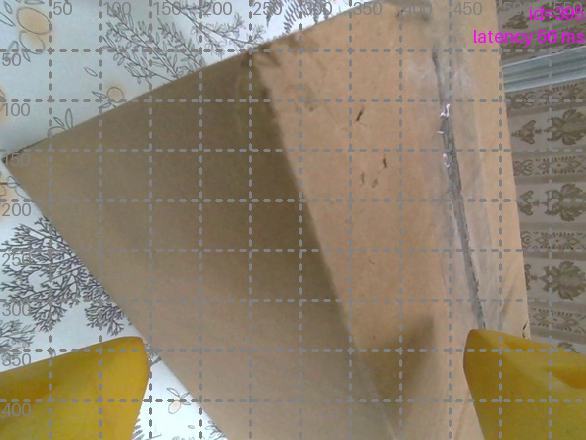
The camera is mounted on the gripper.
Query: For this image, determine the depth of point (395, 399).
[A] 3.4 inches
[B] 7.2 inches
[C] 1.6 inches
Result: A
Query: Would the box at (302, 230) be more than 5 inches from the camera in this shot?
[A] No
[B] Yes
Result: A
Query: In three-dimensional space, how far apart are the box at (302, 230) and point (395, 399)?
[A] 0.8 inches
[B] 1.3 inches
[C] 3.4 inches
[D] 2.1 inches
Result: D
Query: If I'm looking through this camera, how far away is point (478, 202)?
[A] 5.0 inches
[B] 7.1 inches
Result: A
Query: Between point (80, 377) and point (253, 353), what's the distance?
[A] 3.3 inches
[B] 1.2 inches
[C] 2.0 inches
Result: C
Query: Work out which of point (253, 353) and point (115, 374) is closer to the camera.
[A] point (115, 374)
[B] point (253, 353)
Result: A
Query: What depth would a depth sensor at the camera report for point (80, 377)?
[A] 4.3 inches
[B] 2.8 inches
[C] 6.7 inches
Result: B
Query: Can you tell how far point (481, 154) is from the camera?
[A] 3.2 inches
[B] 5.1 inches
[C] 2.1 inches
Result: B
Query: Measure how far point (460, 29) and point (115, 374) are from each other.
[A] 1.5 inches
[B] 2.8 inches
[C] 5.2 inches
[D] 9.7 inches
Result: C
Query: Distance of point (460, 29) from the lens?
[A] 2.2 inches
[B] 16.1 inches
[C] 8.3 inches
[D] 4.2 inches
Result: D
